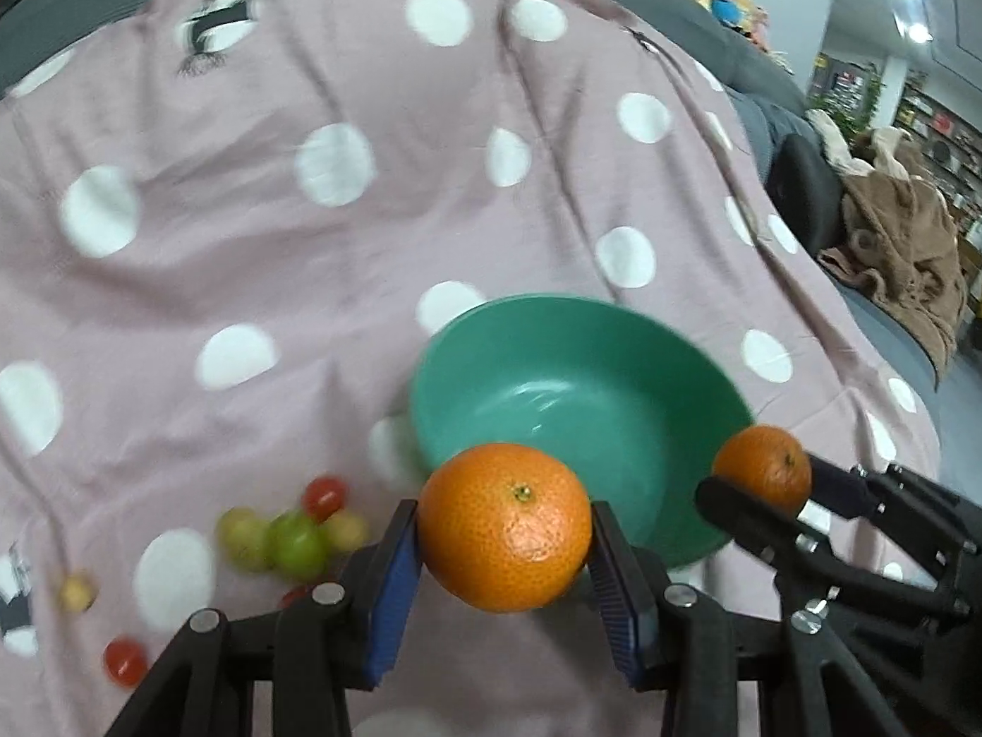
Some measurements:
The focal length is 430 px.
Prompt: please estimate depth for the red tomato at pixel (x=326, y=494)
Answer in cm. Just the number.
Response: 23.4

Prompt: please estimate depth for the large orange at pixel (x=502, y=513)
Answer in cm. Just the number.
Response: 9.5

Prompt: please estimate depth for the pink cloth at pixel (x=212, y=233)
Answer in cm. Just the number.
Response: 25.2

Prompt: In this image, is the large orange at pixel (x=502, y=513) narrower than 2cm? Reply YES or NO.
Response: NO.

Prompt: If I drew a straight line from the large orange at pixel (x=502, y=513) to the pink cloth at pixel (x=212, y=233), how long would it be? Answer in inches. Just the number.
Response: 12.3

